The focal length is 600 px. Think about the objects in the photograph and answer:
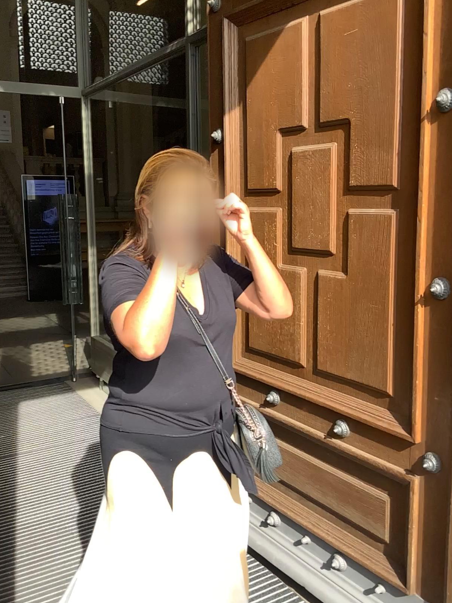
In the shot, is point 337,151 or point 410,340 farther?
point 337,151

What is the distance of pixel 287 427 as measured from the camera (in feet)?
7.78

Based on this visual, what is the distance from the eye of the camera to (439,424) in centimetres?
178

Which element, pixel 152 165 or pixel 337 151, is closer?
pixel 152 165

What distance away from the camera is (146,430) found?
150 cm

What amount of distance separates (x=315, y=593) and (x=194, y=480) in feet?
3.28

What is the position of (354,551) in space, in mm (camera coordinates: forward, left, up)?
(2106, -445, -860)

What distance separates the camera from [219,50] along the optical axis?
8.05ft

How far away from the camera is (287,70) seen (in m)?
2.12

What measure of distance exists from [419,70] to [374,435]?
1.14 meters

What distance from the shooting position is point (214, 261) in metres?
1.64

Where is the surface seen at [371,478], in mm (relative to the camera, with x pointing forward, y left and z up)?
(2033, -488, -591)

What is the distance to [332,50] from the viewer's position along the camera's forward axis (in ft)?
6.34

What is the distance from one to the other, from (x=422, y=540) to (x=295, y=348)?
77 centimetres

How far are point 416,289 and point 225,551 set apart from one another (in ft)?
2.97

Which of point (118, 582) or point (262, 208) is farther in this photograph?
point (262, 208)

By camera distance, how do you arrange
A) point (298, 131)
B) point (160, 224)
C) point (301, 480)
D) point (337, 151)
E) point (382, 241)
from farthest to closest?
point (301, 480), point (298, 131), point (337, 151), point (382, 241), point (160, 224)

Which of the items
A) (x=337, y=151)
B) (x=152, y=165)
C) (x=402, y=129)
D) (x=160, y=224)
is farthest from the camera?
(x=337, y=151)

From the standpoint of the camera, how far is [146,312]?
1324mm

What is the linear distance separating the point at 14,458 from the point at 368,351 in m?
2.39

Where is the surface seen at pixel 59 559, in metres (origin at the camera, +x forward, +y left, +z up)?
(2.54, 0.69, -1.07)

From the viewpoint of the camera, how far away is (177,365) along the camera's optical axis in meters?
1.48

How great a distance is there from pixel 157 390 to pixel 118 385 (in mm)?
122
